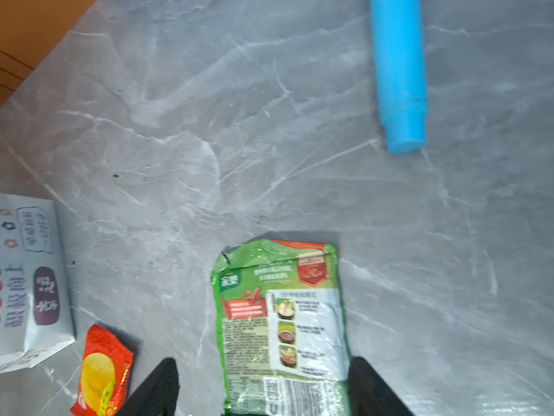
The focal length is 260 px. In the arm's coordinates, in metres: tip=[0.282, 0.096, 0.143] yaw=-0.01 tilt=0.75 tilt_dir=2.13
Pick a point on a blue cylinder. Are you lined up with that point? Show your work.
Blue cylinder: pixel (400, 80)
Spot straight below the gripper: (328, 314)
Error right in the image ≈ 0.059 m
Error up in the image ≈ 0.152 m
Image right, in the arm's axes = (cos(yaw), sin(yaw)) = (cos(-0.01), sin(-0.01)) = (1.000, -0.010)
Image up, in the arm's axes = (-sin(yaw), cos(yaw)) = (0.010, 1.000)
Move = error right * image right + error up * image up = 0.059 * (1.000, -0.010) + 0.152 * (0.010, 1.000) = (0.061, 0.151) m
Target = tip + move = (0.282, 0.096) + (0.061, 0.151) = (0.343, 0.247) m
Distance to move = sqrt(0.061^2 + 0.151^2) = 0.163 m
Lined up (within 0.02 m)? 0.163 >= 0.02, so no
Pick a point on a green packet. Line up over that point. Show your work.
Green packet: pixel (281, 339)
Spot straight below the gripper: (328, 314)
Error right in the image ≈ -0.040 m
Error up in the image ≈ -0.021 m
Image right, in the arm's axes = (cos(yaw), sin(yaw)) = (cos(-0.01), sin(-0.01)) = (1.000, -0.010)
Image up, in the arm's axes = (-sin(yaw), cos(yaw)) = (0.010, 1.000)
Move = error right * image right + error up * image up = -0.040 * (1.000, -0.010) + (-0.021) * (0.010, 1.000) = (-0.040, -0.021) m
Target = tip + move = (0.282, 0.096) + (-0.040, -0.021) = (0.242, 0.075) m
Distance to move = sqrt((-0.040)^2 + (-0.021)^2) = 0.045 m
Lined up before moving (within 0.02 m)? 0.045 >= 0.02, so no
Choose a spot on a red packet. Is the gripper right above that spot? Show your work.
Red packet: pixel (104, 374)
Spot straight below the gripper: (328, 314)
Error right in the image ≈ -0.258 m
Error up in the image ≈ -0.081 m
Image right, in the arm's axes = (cos(yaw), sin(yaw)) = (cos(-0.01), sin(-0.01)) = (1.000, -0.010)
Image up, in the arm's axes = (-sin(yaw), cos(yaw)) = (0.010, 1.000)
Move = error right * image right + error up * image up = -0.258 * (1.000, -0.010) + (-0.081) * (0.010, 1.000) = (-0.259, -0.078) m
Target = tip + move = (0.282, 0.096) + (-0.259, -0.078) = (0.023, 0.018) m
Distance to move = sqrt((-0.259)^2 + (-0.078)^2) = 0.270 m
Lined up (within 0.02 m)? 0.270 >= 0.02, so no
